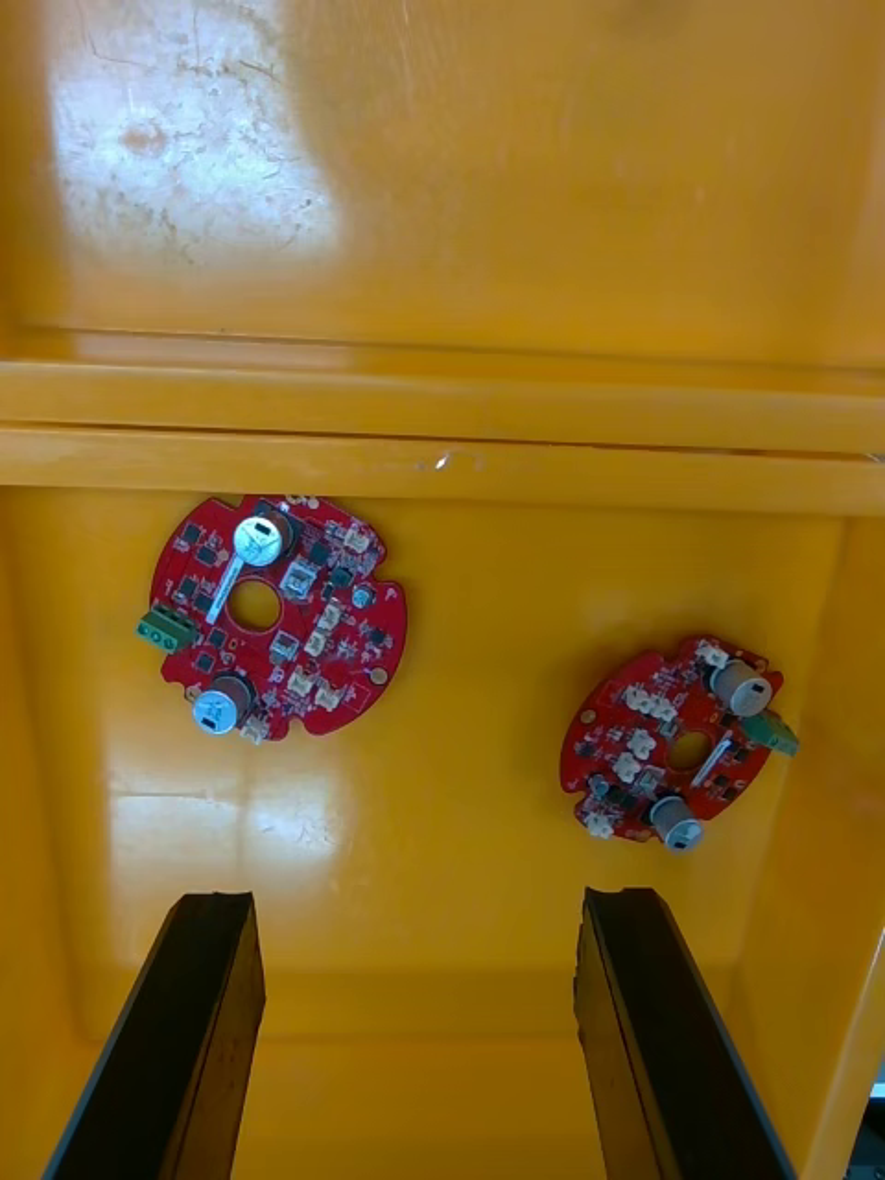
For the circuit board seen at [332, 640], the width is 9 centimeters.
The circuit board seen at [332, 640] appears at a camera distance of 25 centimeters.
